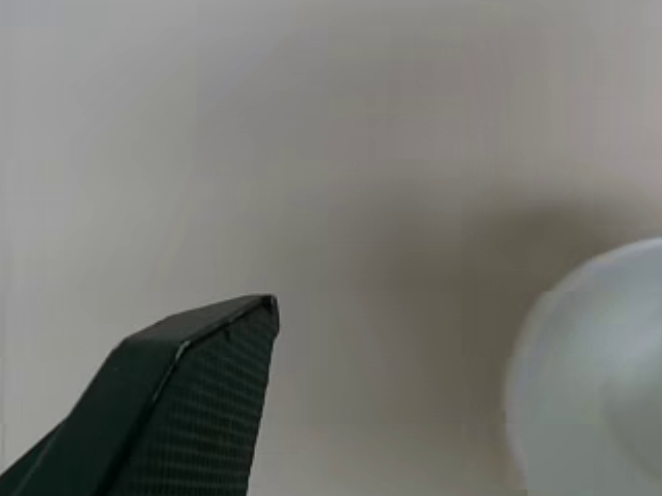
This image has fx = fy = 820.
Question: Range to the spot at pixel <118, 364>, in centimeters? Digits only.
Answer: 7.8

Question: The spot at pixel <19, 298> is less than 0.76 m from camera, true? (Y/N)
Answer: Y

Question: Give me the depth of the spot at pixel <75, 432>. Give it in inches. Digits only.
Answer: 2.8

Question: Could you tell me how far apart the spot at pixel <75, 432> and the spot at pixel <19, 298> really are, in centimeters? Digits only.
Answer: 30.5

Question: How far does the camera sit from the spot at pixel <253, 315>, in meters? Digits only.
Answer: 0.098

